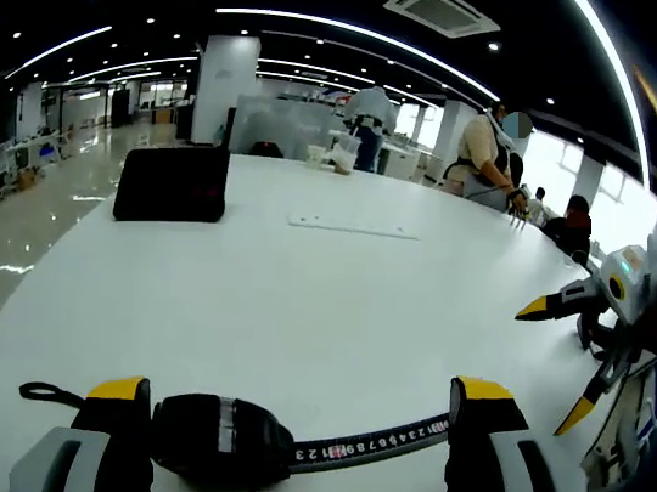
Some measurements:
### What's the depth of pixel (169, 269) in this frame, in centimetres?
approx. 31.2 centimetres

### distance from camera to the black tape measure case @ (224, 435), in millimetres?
approx. 91 millimetres

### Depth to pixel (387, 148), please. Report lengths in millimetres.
approx. 3307 millimetres

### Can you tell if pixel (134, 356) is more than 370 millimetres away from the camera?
nope

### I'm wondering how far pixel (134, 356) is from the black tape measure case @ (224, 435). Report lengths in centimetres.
approx. 17.2 centimetres

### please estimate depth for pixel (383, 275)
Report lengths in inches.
approx. 16.7 inches

